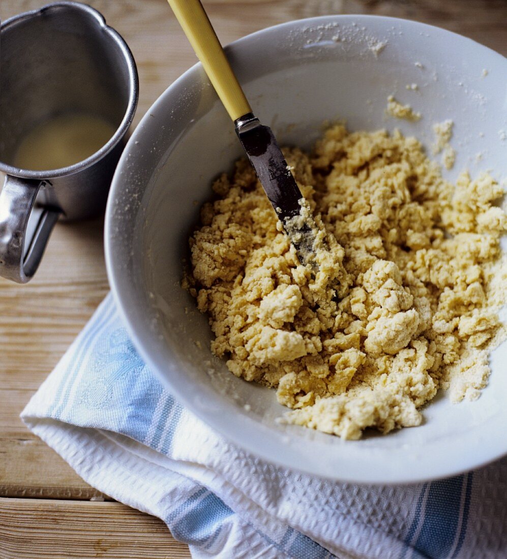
distance from the pale liquid in jug at (63, 142) to the crumbly dough at (401, 110), in cm? Format: JSON -> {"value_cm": 21.8}
What's the distance from my viewpoint to the dough crumb at (360, 284), in cm? Format: JSON -> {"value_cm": 48.0}
From the camera, how far is the crumbly dough at (401, 110), in cm? Format: JSON -> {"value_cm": 50.7}
Say the depth of the pale liquid in jug. (in cm) Format: JSON -> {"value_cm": 54.0}
At what distance from the camera does the bowl rim appear, in cm? Format: JSON -> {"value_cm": 43.1}
What's the distance between the bowl rim at (148, 342) and the spot at (451, 270), in cm? Format: JSON -> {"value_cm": 18.8}
